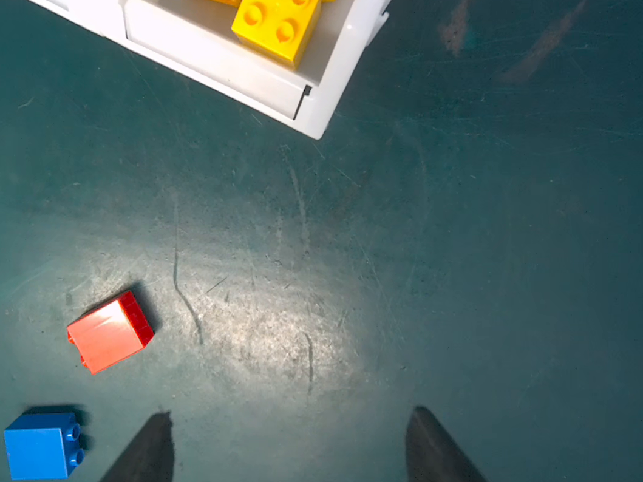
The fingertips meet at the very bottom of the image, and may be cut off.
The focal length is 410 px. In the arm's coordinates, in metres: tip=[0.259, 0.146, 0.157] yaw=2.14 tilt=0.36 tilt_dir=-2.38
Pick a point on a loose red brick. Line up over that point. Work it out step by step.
Loose red brick: at (109, 333)
Going straight down, the gripper lands at: (296, 279)
Error right in the picture: about -0.110 m
Error up in the picture: about -0.029 m
Picture right, in the arm's axes = (cos(yaw), sin(yaw)) = (cos(2.14), sin(2.14)) = (-0.539, 0.842)
Picture up, in the arm's axes = (-sin(yaw), cos(yaw)) = (-0.842, -0.539)
Move = error right * picture right + error up * picture up = -0.110 * (-0.539, 0.842) + (-0.029) * (-0.842, -0.539) = (0.084, -0.077) m
New position = tip + move = (0.259, 0.146) + (0.084, -0.077) = (0.343, 0.069) m
Length of the move = sqrt(0.084^2 + (-0.077)^2) = 0.114 m
Lined up already (within 0.02 m)? 0.114 >= 0.02, so no
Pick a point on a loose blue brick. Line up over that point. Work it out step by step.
Loose blue brick: at (39, 445)
Going straight down, the gripper lands at: (296, 279)
Error right in the picture: about -0.158 m
Error up in the picture: about -0.098 m
Picture right, in the arm's axes = (cos(yaw), sin(yaw)) = (cos(2.14), sin(2.14)) = (-0.539, 0.842)
Picture up, in the arm's axes = (-sin(yaw), cos(yaw)) = (-0.842, -0.539)
Move = error right * picture right + error up * picture up = -0.158 * (-0.539, 0.842) + (-0.098) * (-0.842, -0.539) = (0.168, -0.080) m
New position = tip + move = (0.259, 0.146) + (0.168, -0.080) = (0.427, 0.066) m
Length of the move = sqrt(0.168^2 + (-0.080)^2) = 0.186 m
Lined up already (within 0.02 m)? 0.186 >= 0.02, so no
